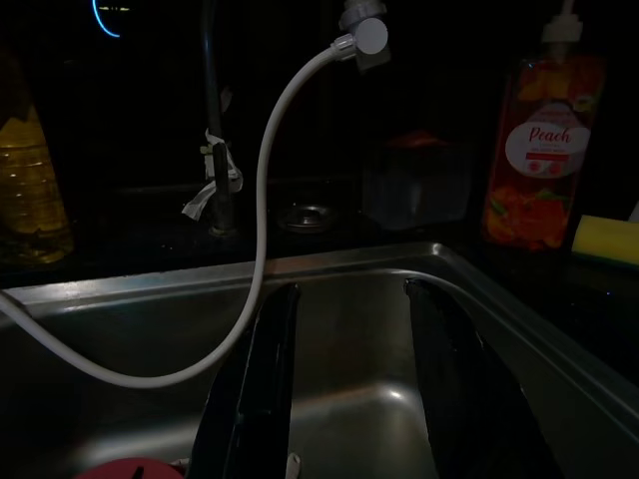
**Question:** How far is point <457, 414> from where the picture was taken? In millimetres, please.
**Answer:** Around 71 millimetres

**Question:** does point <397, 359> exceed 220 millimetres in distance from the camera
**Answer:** Yes

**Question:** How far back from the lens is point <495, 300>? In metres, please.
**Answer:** Around 0.375 metres

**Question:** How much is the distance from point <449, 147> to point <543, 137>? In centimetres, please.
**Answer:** Around 9.6 centimetres

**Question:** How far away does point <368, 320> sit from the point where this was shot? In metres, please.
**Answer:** Around 0.456 metres

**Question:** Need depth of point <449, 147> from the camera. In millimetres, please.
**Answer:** Around 461 millimetres

